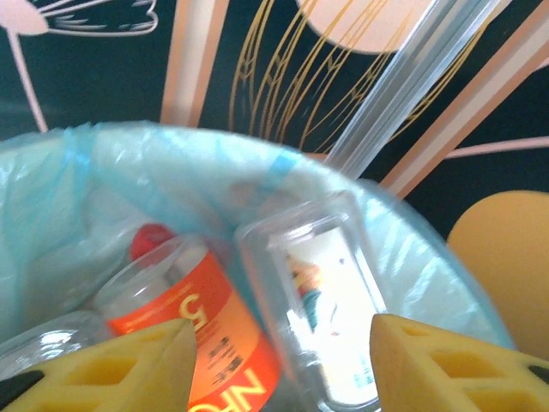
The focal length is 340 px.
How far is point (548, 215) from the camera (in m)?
0.30
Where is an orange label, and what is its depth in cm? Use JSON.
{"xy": [237, 371], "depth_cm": 15.7}
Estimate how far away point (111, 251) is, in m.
0.19
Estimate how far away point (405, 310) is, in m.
0.18
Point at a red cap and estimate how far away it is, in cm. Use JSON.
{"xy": [151, 235], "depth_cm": 19.2}
